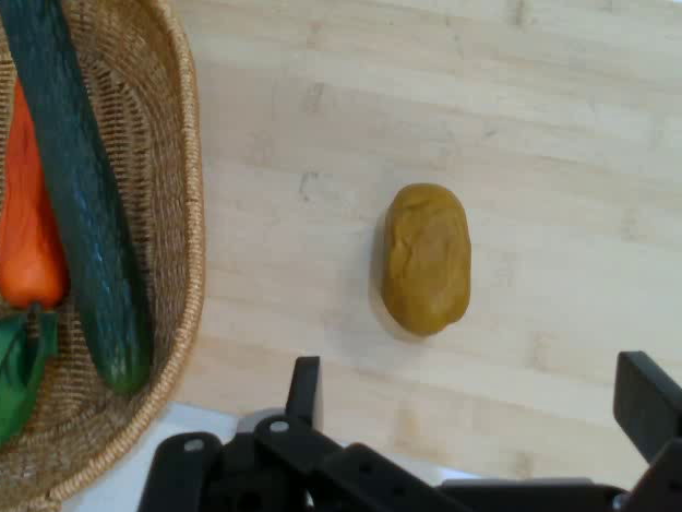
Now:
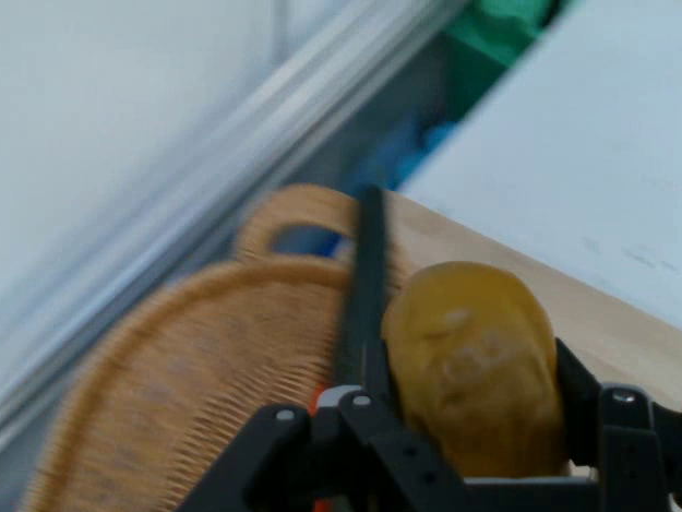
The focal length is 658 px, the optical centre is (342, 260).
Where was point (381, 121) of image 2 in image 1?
out of view
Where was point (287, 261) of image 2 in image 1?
out of view
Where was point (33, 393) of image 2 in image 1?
out of view
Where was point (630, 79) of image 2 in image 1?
out of view
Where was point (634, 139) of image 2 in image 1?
out of view
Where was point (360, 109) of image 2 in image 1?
out of view
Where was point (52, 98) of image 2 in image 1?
out of view
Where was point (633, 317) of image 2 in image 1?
out of view
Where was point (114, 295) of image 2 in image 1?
out of view
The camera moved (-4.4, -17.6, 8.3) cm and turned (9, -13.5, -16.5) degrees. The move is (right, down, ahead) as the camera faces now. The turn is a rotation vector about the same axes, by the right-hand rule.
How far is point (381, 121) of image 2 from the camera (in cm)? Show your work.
In image 1: out of view, so can't triangulate
Depth by eye ≈ 77.8 cm
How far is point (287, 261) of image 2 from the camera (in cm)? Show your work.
In image 1: out of view, so can't triangulate
Depth by eye ≈ 41.5 cm
